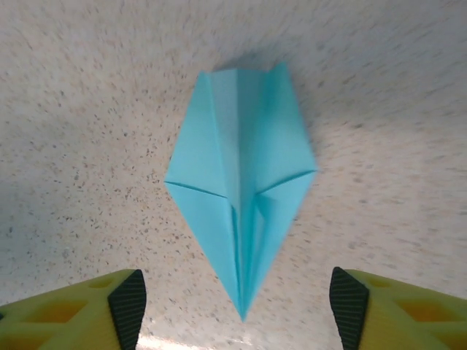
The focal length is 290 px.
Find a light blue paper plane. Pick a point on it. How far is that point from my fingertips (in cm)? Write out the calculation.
Where the fingertips would meet: pixel (238, 283), depth ≈ 9.3 cm
Light blue paper plane: pixel (242, 167), depth ≈ 21.6 cm
Ahead = object depth - fingertip depth = 21.6 - 9.3 = 12.3 cm
Right of the fingertips ≈ 0.5 cm
Down from the fingertips ≈ -4.3 cm
Distance = sqrt(ahead^2 + right^2 + down^2) = sqrt(12.3^2 + 0.5^2 + (-4.3)^2) = 13.0 cm
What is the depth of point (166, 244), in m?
0.251
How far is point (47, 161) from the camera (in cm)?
27.4
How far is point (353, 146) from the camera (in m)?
0.231
